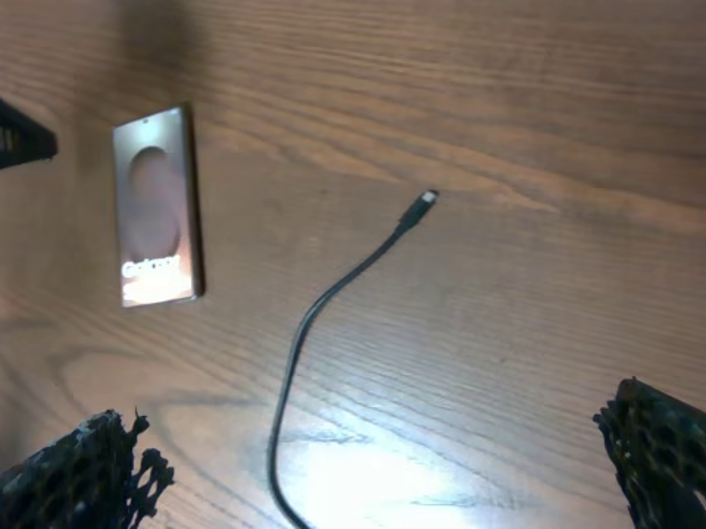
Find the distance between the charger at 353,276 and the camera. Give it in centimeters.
I'd estimate 34.1 centimeters.
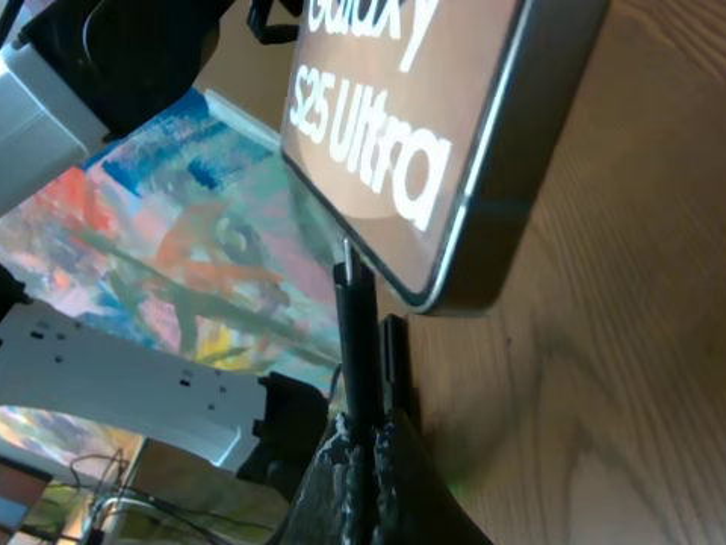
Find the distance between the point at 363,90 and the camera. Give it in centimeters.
I'd estimate 7.0 centimeters.
